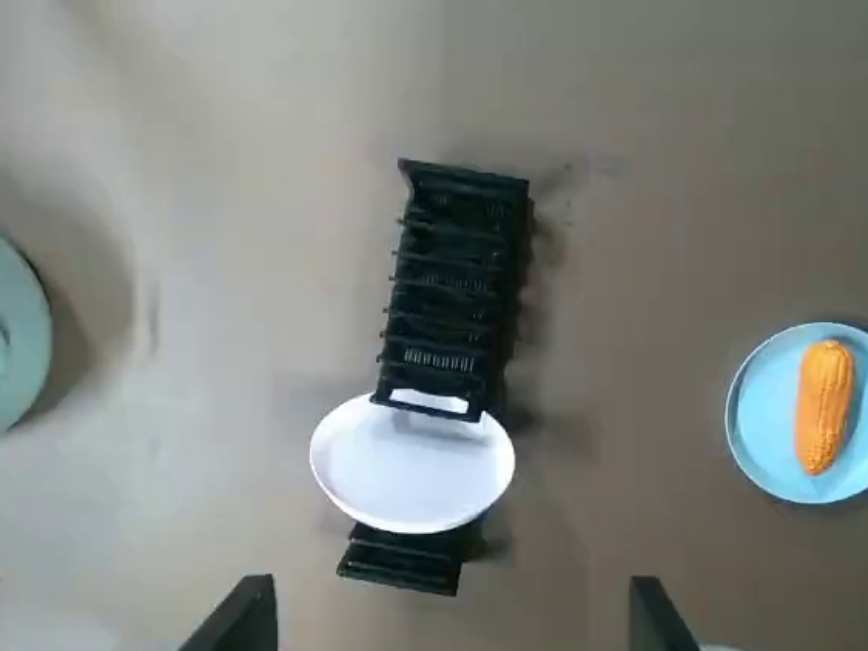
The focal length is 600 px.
Could you estimate how far the corn is from the camera (millimeters)? No need to be exact.
568 millimetres

How far does the corn extend at its longest (millimeters)? No need to be exact.
133 millimetres

